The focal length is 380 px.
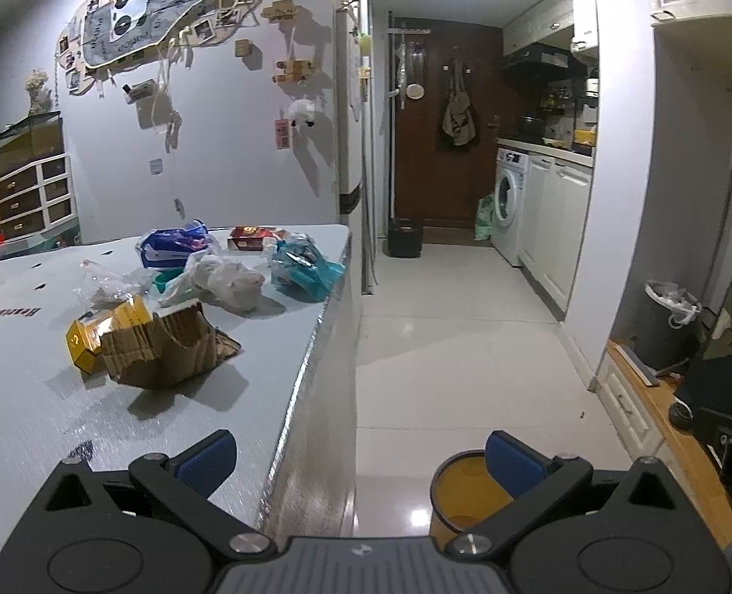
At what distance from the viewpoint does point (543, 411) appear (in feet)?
4.27

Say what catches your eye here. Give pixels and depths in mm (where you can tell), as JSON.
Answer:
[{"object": "grey table", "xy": [33, 421]}, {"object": "white plastic bag", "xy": [220, 280], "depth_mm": 408}, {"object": "yellow bin", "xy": [463, 492], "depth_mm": 871}, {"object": "red box", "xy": [250, 237], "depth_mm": 607}, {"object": "yellow box", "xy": [93, 337]}, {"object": "blue packet", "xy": [172, 242], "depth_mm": 501}]

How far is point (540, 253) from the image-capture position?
2.15 metres

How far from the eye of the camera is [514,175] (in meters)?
2.49

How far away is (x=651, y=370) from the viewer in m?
1.09

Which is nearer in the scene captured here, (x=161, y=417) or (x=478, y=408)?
(x=161, y=417)

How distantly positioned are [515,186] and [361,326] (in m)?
1.55

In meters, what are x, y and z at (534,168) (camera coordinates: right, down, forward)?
(1.067, -0.851, 2.155)

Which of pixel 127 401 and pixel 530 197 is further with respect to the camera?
pixel 530 197

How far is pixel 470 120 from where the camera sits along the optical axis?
2.94 metres

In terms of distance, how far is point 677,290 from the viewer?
107.0 cm

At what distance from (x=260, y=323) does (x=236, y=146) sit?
3.282ft

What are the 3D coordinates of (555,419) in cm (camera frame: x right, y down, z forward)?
(72.9, 44.6, 126.1)

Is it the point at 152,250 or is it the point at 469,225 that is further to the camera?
the point at 469,225

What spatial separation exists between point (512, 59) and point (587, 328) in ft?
7.51

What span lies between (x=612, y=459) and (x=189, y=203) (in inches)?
70.44

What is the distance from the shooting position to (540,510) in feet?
0.21

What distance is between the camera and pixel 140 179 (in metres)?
1.22
